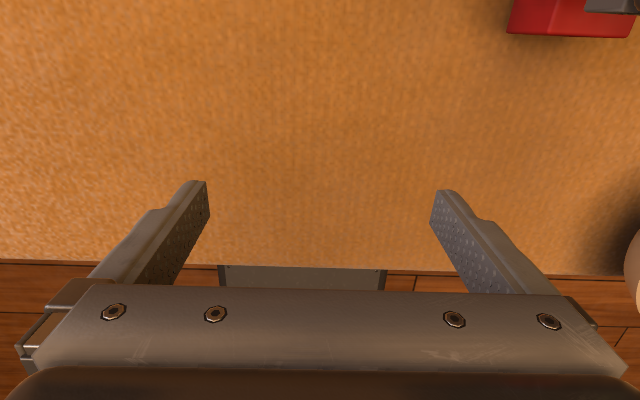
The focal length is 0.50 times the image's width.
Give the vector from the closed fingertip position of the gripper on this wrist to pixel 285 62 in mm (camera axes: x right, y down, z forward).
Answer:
(-27, -104, 83)

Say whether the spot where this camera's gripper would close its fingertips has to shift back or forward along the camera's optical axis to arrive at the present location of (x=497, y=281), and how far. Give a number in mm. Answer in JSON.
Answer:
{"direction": "back", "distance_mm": 57}

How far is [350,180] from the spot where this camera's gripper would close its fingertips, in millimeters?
133

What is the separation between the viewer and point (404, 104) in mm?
262

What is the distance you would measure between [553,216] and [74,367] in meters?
0.368

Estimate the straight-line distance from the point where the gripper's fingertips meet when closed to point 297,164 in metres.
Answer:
0.127

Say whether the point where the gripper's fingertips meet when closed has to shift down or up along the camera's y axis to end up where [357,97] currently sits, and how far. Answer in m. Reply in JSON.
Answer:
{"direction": "up", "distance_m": 0.082}

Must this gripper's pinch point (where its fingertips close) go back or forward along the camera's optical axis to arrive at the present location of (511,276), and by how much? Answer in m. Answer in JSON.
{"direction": "back", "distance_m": 0.059}

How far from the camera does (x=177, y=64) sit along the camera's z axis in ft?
0.808

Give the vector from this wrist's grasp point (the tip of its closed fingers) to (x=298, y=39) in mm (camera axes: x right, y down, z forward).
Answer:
(-17, -118, 76)

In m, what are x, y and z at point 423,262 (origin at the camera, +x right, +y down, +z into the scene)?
(0.106, 0.064, 0.336)

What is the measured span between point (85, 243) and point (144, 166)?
11.0cm

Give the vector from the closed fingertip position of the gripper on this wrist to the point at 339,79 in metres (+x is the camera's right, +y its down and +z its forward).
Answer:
(0.014, -0.094, 0.089)

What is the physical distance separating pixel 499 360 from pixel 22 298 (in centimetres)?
182.1

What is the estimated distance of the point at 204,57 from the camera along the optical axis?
0.802ft

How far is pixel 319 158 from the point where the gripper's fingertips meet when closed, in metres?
0.124

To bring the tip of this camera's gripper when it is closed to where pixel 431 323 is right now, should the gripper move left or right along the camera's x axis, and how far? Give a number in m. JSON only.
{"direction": "right", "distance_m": 0.022}

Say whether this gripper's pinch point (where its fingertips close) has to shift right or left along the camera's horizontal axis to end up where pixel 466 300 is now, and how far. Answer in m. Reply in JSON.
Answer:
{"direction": "right", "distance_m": 0.033}

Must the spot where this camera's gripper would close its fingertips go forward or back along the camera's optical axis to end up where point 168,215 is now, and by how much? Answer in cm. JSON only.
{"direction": "back", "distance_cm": 3.8}

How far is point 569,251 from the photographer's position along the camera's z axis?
0.332 metres
